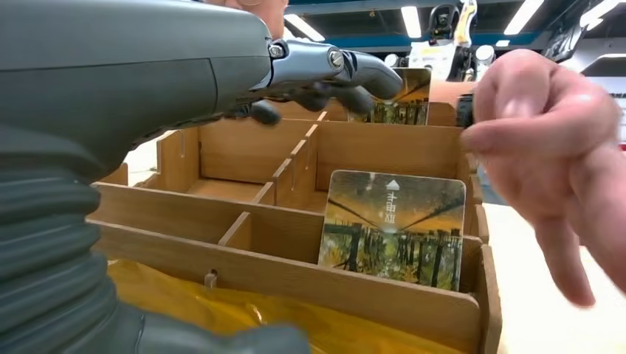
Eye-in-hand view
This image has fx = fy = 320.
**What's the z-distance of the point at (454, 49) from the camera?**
2089 mm.

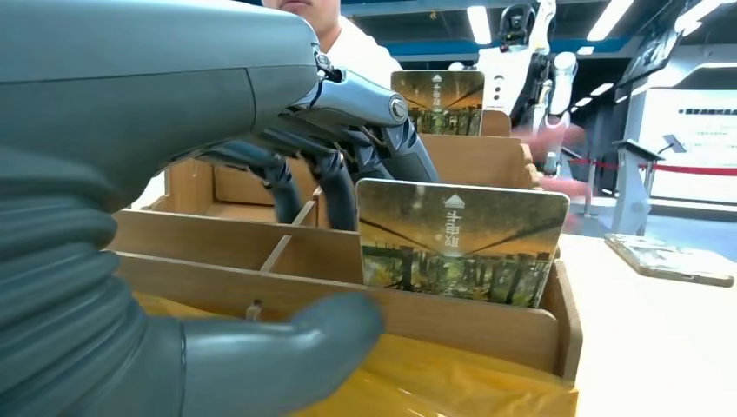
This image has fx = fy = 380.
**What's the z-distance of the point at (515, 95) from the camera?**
2139 mm.

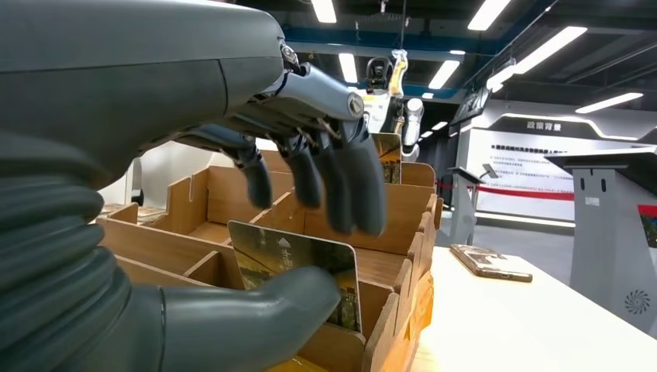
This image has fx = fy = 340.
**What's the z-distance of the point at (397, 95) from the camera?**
2359 mm.

